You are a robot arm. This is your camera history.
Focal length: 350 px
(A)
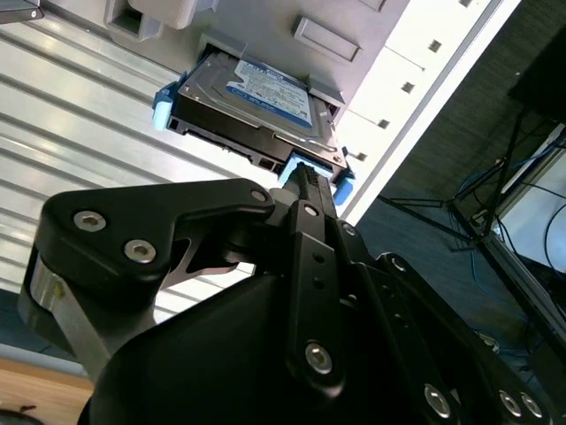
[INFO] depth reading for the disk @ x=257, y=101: 21 cm
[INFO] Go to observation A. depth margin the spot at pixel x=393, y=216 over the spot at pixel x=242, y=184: 126 cm
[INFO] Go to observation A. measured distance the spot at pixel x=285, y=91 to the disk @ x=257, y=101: 5 cm
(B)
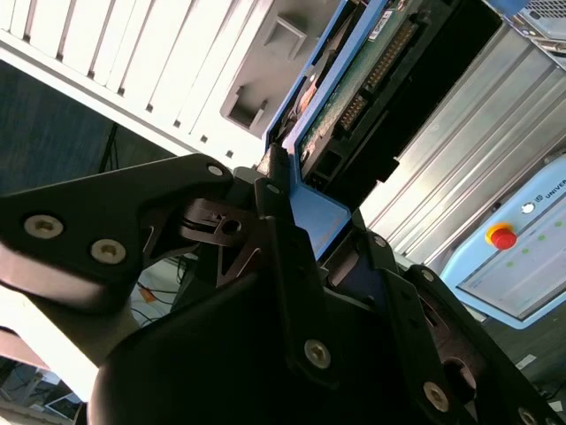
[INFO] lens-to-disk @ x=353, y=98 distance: 12 cm
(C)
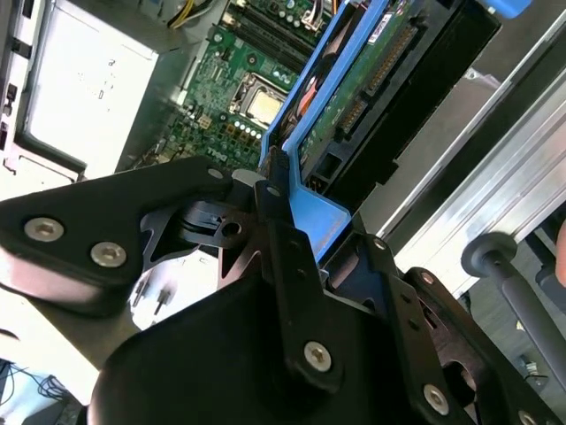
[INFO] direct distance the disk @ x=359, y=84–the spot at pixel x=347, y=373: 10 cm
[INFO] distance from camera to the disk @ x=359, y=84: 13 cm
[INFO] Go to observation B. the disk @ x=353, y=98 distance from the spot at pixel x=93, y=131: 142 cm
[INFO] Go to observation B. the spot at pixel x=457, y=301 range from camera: 12 cm
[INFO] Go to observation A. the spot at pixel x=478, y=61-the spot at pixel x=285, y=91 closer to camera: the spot at pixel x=285, y=91
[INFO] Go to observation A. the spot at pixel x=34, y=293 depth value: 8 cm
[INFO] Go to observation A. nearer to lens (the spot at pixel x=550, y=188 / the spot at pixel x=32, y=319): the spot at pixel x=32, y=319
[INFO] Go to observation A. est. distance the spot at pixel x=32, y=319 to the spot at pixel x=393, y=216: 139 cm
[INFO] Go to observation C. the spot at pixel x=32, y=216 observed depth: 7 cm
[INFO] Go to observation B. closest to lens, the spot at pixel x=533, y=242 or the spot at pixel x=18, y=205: the spot at pixel x=18, y=205
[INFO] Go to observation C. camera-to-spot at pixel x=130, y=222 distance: 8 cm
